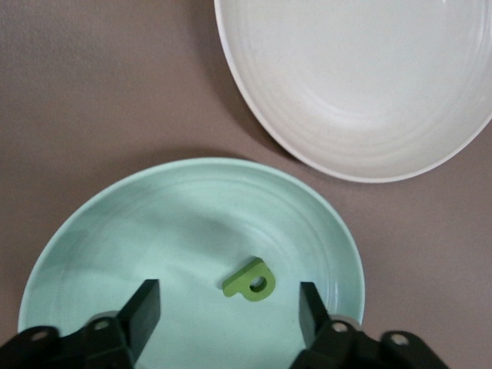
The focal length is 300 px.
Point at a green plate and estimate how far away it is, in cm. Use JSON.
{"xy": [183, 223], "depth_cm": 18.0}
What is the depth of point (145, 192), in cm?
16.3
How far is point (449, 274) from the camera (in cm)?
24.5
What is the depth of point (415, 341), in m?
0.100
